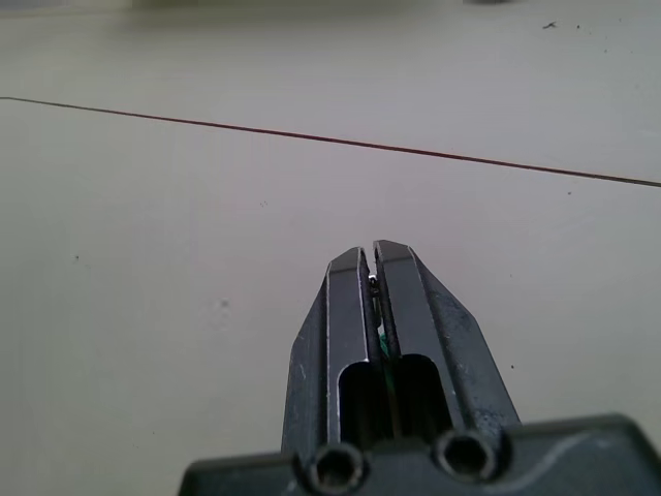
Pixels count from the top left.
The z-distance from the camera to pixel [417, 158] is 15 centimeters.
The picture puts pixel [579, 175] at a depth of 13 centimeters.
The picture puts pixel [441, 161] at a depth of 15 centimeters.
The distance from the camera to pixel [627, 190] comes out to 13 centimeters.
Straight-line distance, pixel [200, 334] to pixel [417, 158]: 10 centimeters.
The picture puts pixel [200, 334] at a depth of 13 centimeters.
The z-distance from the camera to pixel [238, 293] is 14 centimeters.
The depth of pixel [205, 329] is 13 centimeters.
